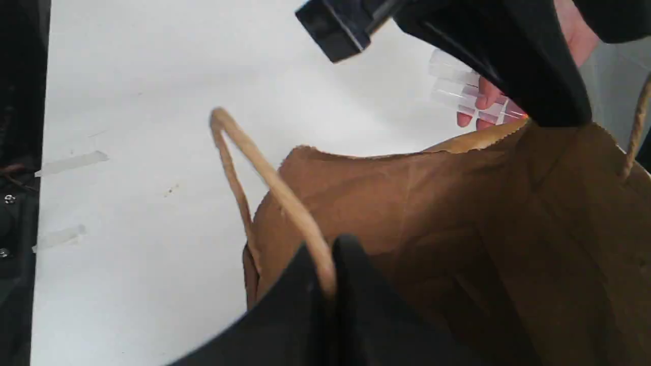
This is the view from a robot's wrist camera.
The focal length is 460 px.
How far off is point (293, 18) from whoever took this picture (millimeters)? That's 825 millimeters.
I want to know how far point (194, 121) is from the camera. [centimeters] About 63 centimeters.
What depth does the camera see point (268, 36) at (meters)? 0.78 meters, roughly.
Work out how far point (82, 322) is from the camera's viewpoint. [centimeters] Looks like 44 centimeters.
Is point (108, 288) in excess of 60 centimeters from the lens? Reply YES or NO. NO
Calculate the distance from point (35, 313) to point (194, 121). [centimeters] 29 centimeters
